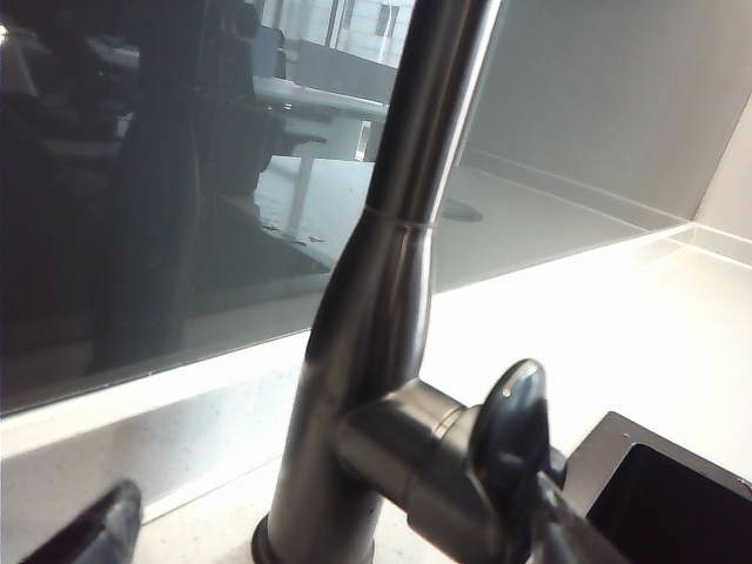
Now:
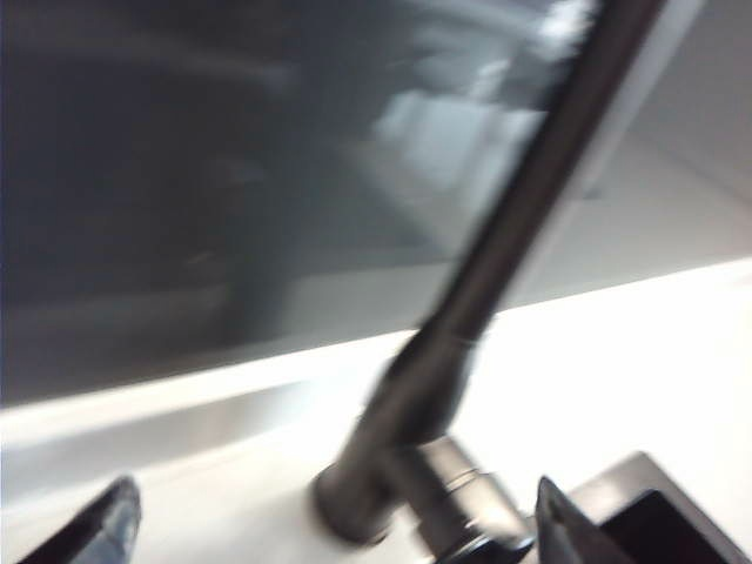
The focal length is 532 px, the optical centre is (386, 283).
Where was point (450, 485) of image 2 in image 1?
[439, 430]
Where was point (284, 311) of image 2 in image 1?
[166, 305]
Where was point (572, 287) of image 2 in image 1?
[486, 274]
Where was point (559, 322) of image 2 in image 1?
[484, 311]
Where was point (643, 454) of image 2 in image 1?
[614, 413]
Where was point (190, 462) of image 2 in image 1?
hidden
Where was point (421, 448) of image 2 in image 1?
[387, 399]
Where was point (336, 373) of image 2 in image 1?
[254, 379]
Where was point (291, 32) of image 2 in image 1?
out of view
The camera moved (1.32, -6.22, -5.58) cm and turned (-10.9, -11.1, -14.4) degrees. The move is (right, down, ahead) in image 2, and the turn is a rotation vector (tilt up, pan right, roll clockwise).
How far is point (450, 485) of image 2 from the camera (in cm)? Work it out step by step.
In image 1: (439, 430)
Lens distortion: small
With the camera's turn undone = (439, 430) rotated by (10.9, 11.1, 14.4) degrees = (516, 350)
Parallax in y = 350 - 485 = -135 px
Pixels from centre = 350 - 283 = 67 px
Depth = (focal length · move down - pixels from centre · move ahead) / parallax = (532 · (-6.22) - 67 · (-5.58)) / (-135) = (-3309.04 - (-373.86)) / (-135) = -2935.18 / (-135) = 21.7 cm
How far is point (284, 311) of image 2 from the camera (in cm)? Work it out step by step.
In image 1: (166, 305)
Lens distortion: small
With the camera's turn undone = (166, 305) rotated by (10.9, 11.1, 14.4) degrees = (289, 165)
Parallax in y = 165 - 311 = -146 px
Pixels from centre = 165 - 283 = -118 px
Depth = (focal length · move down - pixels from centre · move ahead) / parallax = (532 · (-6.22) - (-118) · (-5.58)) / (-146) = (-3309.04 - 658.44) / (-146) = -3967.48 / (-146) = 27.2 cm
